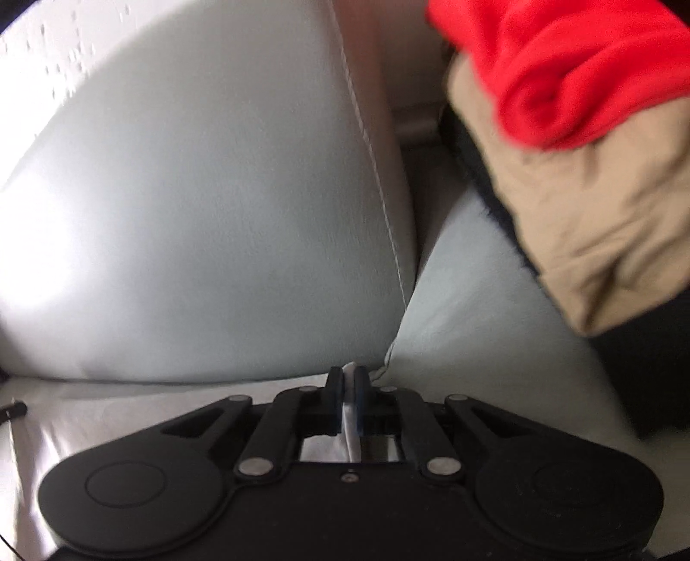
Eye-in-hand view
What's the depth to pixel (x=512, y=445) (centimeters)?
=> 5.9 cm or so.
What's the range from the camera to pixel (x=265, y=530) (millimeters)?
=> The camera is 40 mm from pixel (x=265, y=530).
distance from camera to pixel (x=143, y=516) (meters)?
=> Estimated at 0.036 m.
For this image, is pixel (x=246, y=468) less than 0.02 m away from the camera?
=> No.
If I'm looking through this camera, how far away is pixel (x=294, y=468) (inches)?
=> I'd estimate 2.2 in.
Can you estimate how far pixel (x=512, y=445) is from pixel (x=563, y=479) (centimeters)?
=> It comes to 1.5 cm.
